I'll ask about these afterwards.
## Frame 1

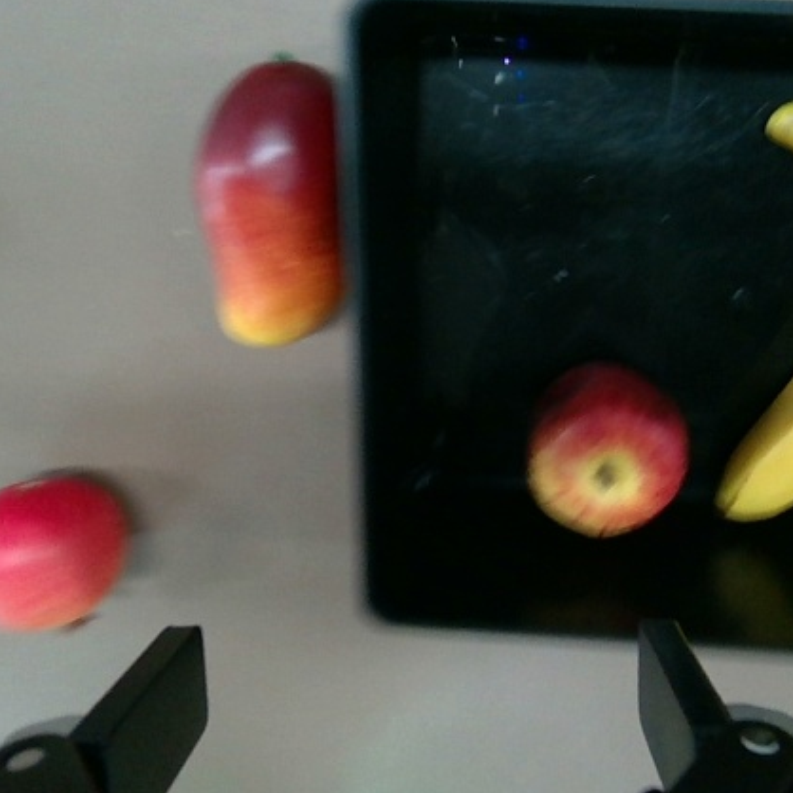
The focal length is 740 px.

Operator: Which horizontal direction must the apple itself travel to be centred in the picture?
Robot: Left.
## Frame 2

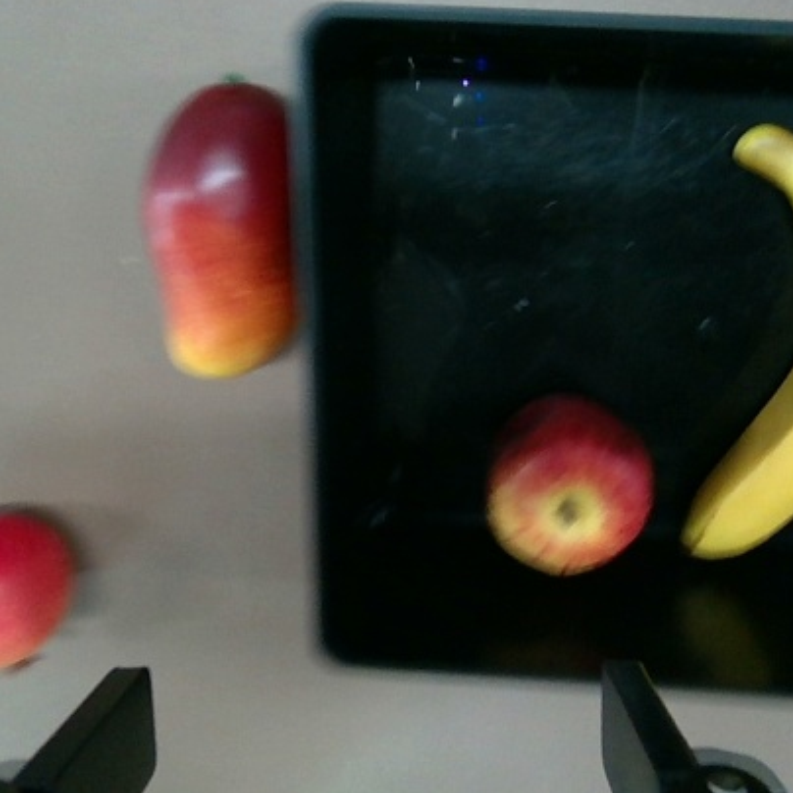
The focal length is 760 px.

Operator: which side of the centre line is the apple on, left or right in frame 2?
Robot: Right.
